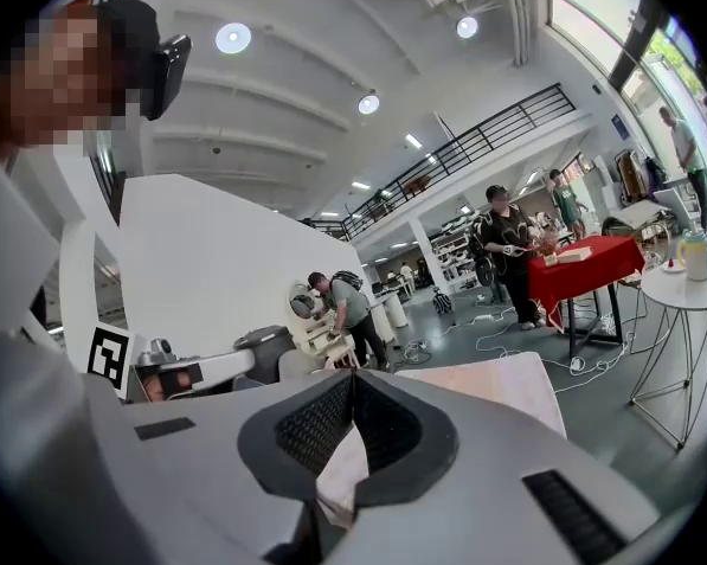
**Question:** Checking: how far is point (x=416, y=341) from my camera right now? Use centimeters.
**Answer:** It's 263.0 cm away.

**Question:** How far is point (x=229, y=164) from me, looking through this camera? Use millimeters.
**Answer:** Roughly 4494 mm from the viewpoint.

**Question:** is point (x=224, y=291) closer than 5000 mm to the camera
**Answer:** Yep

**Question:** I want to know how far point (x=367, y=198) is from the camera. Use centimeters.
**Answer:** Looks like 913.9 cm.

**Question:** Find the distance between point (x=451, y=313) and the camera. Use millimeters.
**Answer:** 3132 mm, roughly.

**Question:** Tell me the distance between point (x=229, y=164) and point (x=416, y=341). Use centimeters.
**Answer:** 718.9 cm

